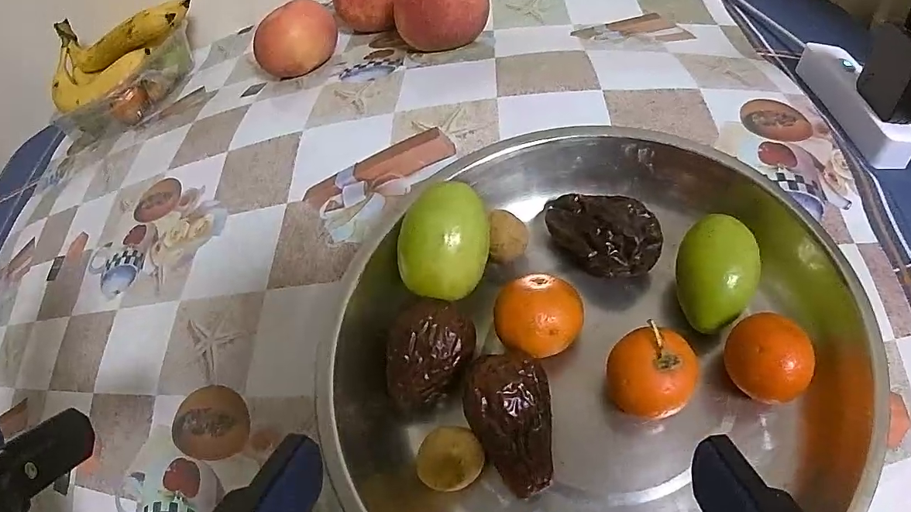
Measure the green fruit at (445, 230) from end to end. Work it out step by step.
Physical span ≈ 5.0 cm
Edge pixels: (434, 297), (454, 181)
Apparent span = √((454 - 434)² + (297 - 181)²) = 118 px
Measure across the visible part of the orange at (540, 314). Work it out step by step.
Physical span ≈ 3.5 cm
Edge pixels: (497, 298), (580, 330)
Apparent span = √((580 - 497)² + (330 - 298)²) = 89 px
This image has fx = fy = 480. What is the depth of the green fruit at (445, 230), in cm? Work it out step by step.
Distance = focal length × physical span / apparent span = 480 × 5.0 / 118 = 20.3 cm
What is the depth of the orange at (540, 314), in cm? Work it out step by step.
Distance = focal length × physical span / apparent span = 480 × 3.5 / 89 = 18.9 cm
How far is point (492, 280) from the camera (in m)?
0.225
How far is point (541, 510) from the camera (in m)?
0.173
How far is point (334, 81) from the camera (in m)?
0.323
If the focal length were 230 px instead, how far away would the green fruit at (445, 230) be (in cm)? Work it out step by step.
Distance = focal length × physical span / apparent span = 230 × 5.0 / 118 = 9.7 cm
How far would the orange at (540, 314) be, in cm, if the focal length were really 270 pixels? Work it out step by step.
Distance = focal length × physical span / apparent span = 270 × 3.5 / 89 = 10.6 cm
